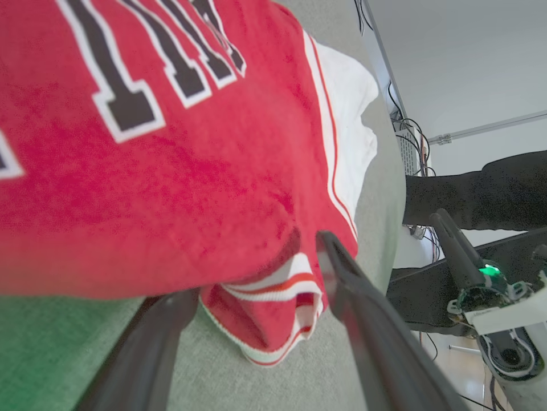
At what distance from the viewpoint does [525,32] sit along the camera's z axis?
3.408 ft

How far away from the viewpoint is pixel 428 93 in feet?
4.399

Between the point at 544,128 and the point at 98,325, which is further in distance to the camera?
the point at 544,128

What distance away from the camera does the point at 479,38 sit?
1.115m

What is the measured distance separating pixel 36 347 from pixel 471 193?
3.090ft

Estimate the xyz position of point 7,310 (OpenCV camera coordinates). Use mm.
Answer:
(-76, 30, 75)

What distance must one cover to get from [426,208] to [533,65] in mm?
854

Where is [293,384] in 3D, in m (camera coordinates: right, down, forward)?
(0.012, 0.110, 0.175)

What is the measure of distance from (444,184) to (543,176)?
22.1cm

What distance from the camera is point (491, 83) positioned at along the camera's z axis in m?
1.205

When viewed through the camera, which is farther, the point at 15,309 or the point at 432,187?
the point at 432,187

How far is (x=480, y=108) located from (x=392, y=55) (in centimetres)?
47.2

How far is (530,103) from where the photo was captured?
1194mm

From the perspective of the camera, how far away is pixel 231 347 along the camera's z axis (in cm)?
13.3

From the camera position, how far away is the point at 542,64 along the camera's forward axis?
1.082 m

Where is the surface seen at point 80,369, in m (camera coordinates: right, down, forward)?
(-0.062, 0.053, 0.087)

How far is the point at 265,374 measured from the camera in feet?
0.501

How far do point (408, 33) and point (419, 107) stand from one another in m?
0.352

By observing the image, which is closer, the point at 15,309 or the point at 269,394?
the point at 15,309

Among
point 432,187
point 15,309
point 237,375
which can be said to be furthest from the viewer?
point 432,187

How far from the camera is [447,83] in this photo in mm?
1279

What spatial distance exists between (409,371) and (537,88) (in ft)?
5.299

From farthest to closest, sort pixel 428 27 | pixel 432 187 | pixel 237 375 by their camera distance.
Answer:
pixel 428 27 → pixel 432 187 → pixel 237 375
